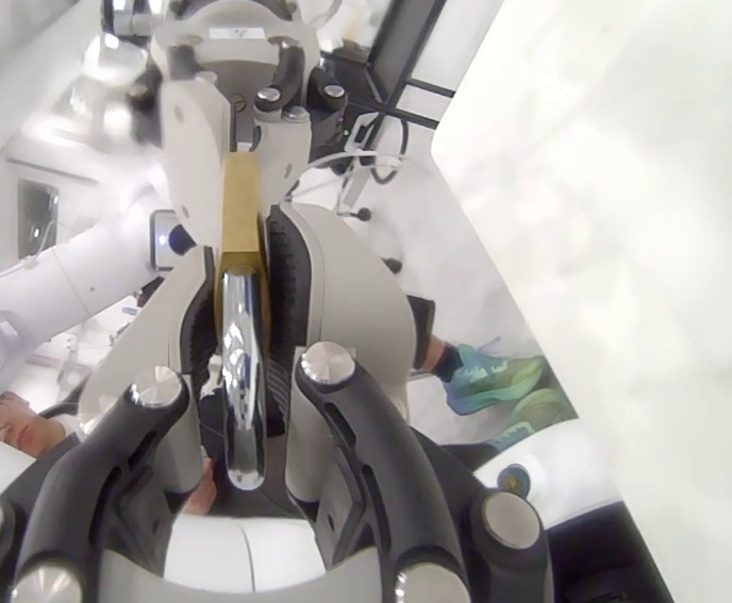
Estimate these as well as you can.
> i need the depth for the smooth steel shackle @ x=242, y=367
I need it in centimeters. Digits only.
10.4
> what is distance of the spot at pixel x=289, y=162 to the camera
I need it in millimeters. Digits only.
177
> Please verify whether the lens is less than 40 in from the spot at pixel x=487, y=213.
yes
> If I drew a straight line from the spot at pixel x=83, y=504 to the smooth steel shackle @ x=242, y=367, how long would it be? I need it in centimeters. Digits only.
4.4
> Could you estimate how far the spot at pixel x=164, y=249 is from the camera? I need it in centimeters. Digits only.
26.1
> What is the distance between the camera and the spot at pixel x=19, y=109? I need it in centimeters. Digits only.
401.9
